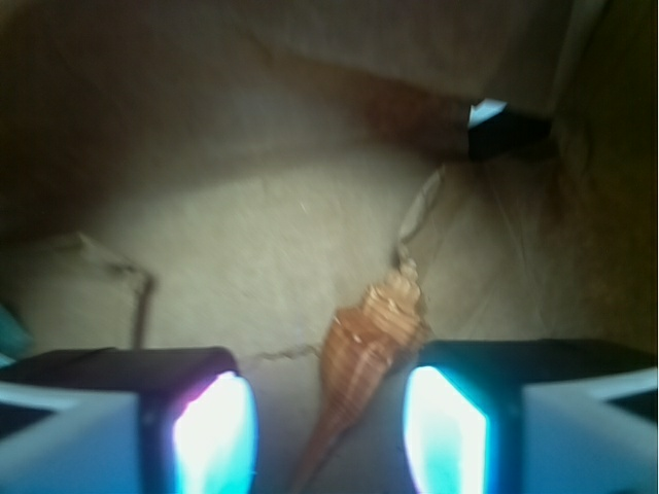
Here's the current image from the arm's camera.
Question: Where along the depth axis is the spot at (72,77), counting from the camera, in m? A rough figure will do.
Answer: Its depth is about 0.10 m.

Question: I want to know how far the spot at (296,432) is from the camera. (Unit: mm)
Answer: The camera is 116 mm from the spot at (296,432).

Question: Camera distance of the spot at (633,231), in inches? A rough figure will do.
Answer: That's 4 in.

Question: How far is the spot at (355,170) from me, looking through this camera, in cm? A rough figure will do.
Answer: Depth: 14 cm.

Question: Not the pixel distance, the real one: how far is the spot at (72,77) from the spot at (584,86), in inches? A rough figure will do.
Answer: I'd say 6 in.

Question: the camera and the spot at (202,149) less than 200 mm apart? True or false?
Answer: True.

